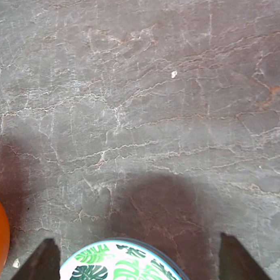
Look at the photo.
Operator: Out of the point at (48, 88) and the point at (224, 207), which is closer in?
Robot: point at (224, 207)
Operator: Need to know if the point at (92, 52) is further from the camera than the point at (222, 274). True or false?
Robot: True.
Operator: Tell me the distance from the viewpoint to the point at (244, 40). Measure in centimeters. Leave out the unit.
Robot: 25.9
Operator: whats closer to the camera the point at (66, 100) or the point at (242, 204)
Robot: point at (242, 204)
